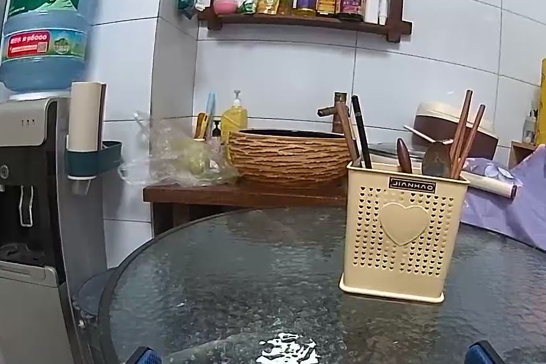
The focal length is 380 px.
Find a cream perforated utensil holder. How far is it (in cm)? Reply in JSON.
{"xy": [402, 220], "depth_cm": 42.6}
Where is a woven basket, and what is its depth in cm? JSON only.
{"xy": [266, 156], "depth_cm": 97.5}
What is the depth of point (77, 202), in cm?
85.1
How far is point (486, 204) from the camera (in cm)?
95.2
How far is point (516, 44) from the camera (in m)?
1.253
